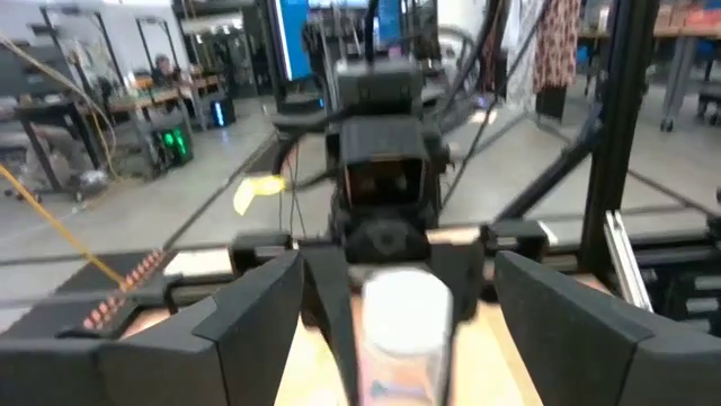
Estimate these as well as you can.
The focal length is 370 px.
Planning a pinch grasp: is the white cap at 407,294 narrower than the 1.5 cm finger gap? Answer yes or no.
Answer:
no
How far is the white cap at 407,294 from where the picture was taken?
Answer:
~13.5 cm
